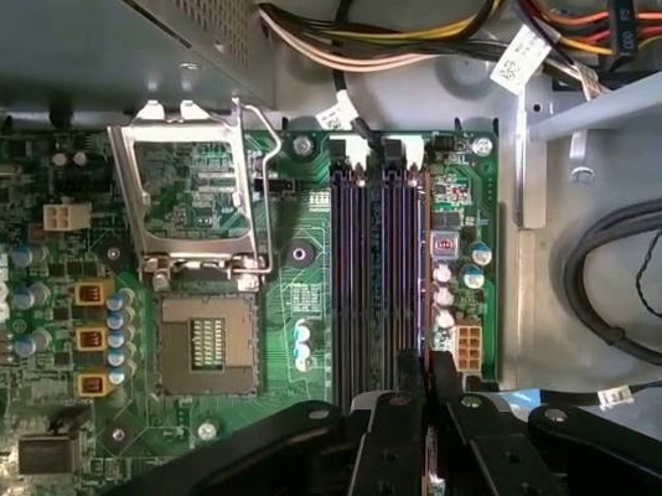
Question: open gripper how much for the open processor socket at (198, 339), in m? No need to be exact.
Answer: 0.04 m

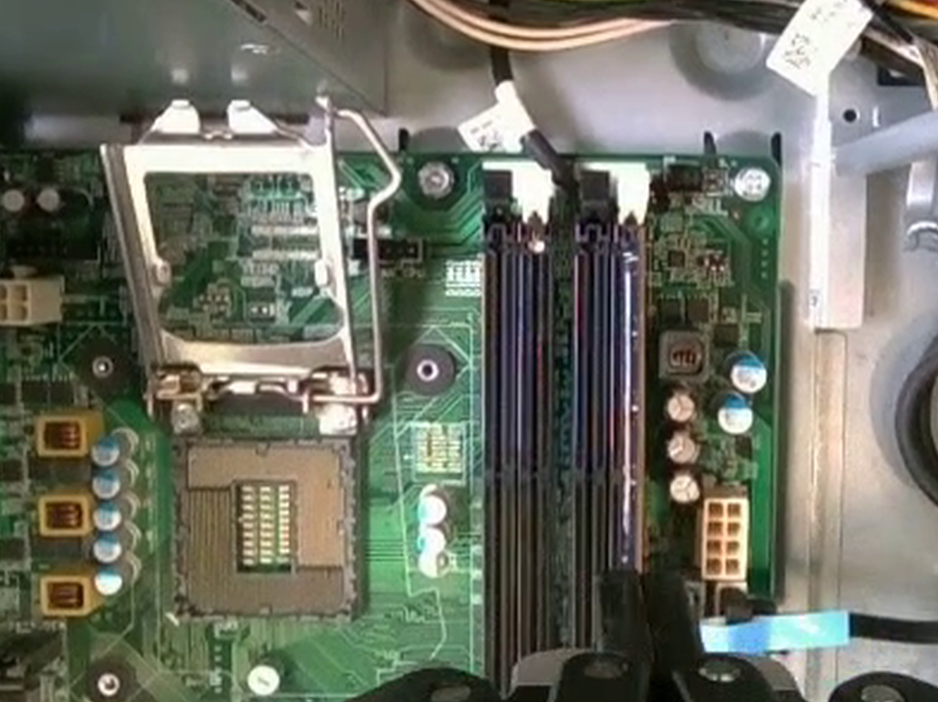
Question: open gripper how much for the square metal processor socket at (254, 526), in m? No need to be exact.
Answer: 0.04 m

